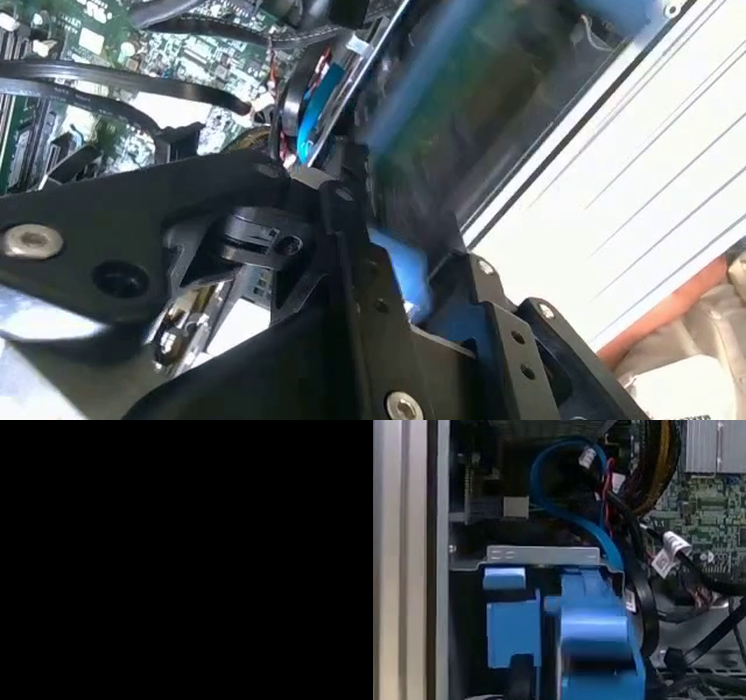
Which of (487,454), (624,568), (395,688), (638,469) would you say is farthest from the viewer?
(395,688)

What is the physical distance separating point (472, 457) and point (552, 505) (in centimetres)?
6.2

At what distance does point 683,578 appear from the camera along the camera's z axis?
1.087ft

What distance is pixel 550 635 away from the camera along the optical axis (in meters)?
0.198

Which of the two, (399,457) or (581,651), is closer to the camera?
(581,651)

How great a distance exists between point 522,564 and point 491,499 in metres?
0.033

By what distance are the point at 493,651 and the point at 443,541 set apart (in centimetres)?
4.8

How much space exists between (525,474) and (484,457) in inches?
1.86

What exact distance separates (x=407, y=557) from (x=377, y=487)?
0.054m

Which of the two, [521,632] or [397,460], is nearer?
[521,632]

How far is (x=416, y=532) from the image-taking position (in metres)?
0.343

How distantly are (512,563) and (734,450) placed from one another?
0.197m

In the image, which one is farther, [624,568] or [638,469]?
[638,469]

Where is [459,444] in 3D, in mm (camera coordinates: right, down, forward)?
(-42, -48, 201)

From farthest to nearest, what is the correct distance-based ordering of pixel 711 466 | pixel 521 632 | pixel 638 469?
pixel 711 466 > pixel 638 469 > pixel 521 632

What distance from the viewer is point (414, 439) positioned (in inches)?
13.27

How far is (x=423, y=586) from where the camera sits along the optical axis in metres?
0.347

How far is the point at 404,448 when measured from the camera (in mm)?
337

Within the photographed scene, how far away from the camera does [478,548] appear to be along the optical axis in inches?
8.55

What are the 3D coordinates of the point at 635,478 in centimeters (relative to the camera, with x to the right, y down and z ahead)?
(4.1, -4.4, 26.7)

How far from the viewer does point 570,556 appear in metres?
0.194

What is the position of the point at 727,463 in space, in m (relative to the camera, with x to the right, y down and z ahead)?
(0.109, -0.063, 0.321)

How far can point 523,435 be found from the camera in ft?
0.753
